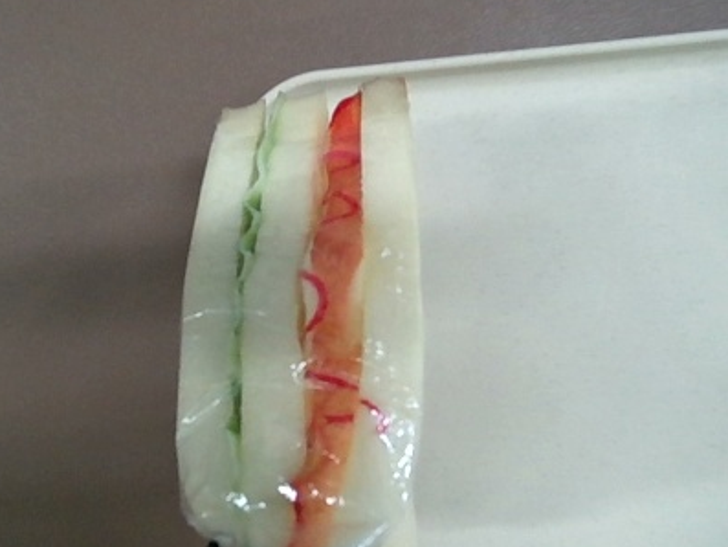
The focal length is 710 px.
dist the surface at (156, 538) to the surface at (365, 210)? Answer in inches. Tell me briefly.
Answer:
Roughly 7.5in.
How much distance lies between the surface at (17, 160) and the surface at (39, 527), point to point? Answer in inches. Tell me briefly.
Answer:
They're about 5.7in apart.
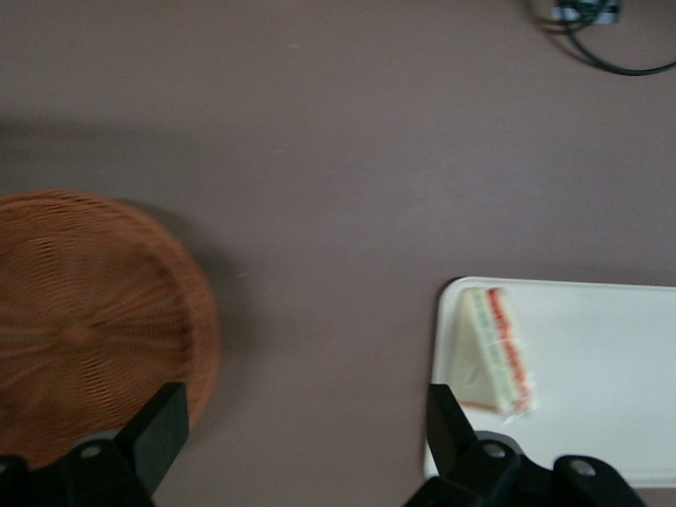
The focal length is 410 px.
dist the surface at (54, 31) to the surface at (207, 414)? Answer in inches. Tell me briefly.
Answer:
Roughly 17.0in.
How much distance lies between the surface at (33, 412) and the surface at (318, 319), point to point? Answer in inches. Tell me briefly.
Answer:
They're about 12.3in apart.
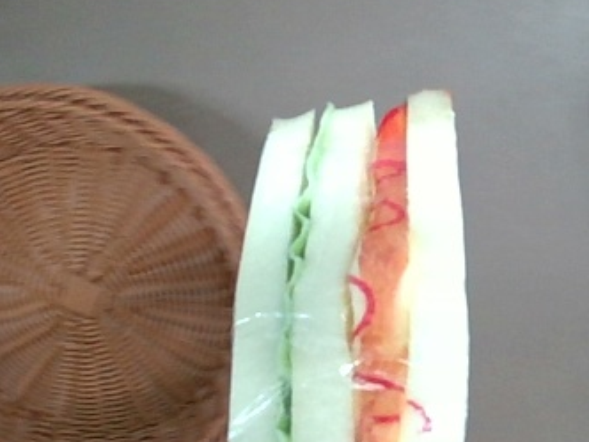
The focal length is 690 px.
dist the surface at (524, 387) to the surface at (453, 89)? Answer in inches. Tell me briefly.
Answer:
Roughly 8.9in.
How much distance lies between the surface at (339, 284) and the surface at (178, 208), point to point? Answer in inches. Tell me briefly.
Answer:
They're about 14.7in apart.
